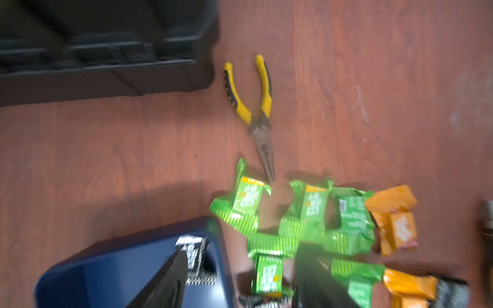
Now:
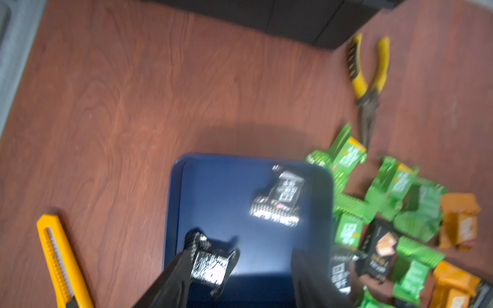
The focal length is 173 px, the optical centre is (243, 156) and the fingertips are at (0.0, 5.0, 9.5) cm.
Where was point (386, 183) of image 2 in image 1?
[299, 209]
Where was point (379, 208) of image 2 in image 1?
[300, 236]
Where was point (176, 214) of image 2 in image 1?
out of view
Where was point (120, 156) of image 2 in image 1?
[17, 269]
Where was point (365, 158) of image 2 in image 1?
[270, 189]
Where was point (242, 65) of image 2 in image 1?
[117, 134]
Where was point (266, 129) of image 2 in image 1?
[160, 192]
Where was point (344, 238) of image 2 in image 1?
[265, 285]
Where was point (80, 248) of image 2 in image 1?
out of view
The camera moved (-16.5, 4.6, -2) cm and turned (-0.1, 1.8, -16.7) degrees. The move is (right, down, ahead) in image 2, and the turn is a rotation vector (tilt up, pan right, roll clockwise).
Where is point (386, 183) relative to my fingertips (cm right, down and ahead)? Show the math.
Same point in image 1: (299, 209)
Lens distortion: small
With the camera's turn undone = (299, 209) rotated by (0.1, -1.8, 16.7) degrees = (276, 221)
Shift in x = 276 - 386 = -110 px
Pixels from centre = 276 - 243 = 33 px
Depth = (focal length * move right - pixels from centre * move ahead) / shift = (173 * (-16.5) - 33 * (-2)) / (-110) = (-2854.5 - (-66)) / (-110) = -2788.5 / (-110) = 25.4 cm
Right of the camera: about 21.2 cm
Down from the camera: about 3.6 cm
Offset = (right, down, depth) - fingertips = (21.2, 3.6, 25.4) - (0.0, 5.0, 9.5) = (21.2, -1.4, 15.9) cm
Would closing now pinch that exact spot? no
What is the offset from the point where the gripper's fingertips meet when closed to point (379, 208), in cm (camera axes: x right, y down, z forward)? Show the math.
Same point in image 1: (300, 236)
Lens distortion: small
With the camera's turn undone = (300, 236) rotated by (0.1, -1.8, 16.7) degrees = (269, 247)
Shift in x = 269 - 379 = -110 px
Pixels from centre = 269 - 243 = 26 px
Depth = (focal length * move right - pixels from centre * move ahead) / shift = (173 * (-16.5) - 26 * (-2)) / (-110) = (-2854.5 - (-52)) / (-110) = -2802.5 / (-110) = 25.5 cm
Right of the camera: about 20.1 cm
Down from the camera: about 7.1 cm
Offset = (right, down, depth) - fingertips = (20.1, 7.1, 25.5) - (0.0, 5.0, 9.5) = (20.1, 2.1, 16.0) cm
Would closing now pinch that exact spot? no
